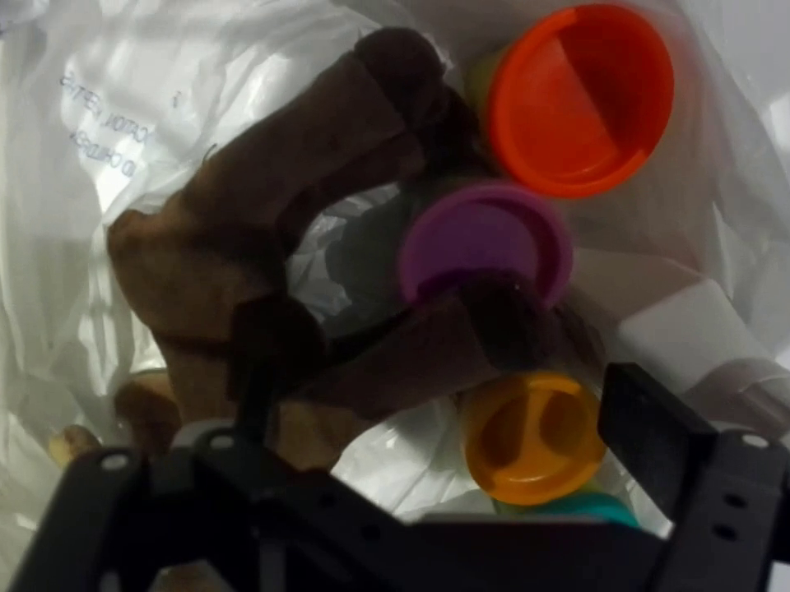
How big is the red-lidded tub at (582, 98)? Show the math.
True span ~ 5.1 cm
Edge pixels: (524, 32), (637, 170)
Apparent span = sqrt((637 - 524)**2 + (170 - 32)**2) = 178 px
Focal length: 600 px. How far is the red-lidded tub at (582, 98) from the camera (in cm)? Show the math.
Depth = focal length * true span / apparent span = 600 * 5.1 / 178 = 17.2 cm
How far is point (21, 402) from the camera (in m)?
0.208
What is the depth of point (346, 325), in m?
0.234
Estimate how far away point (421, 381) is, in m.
0.176
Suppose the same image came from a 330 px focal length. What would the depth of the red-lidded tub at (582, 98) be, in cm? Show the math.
Depth = focal length * true span / apparent span = 330 * 5.1 / 178 = 9.5 cm
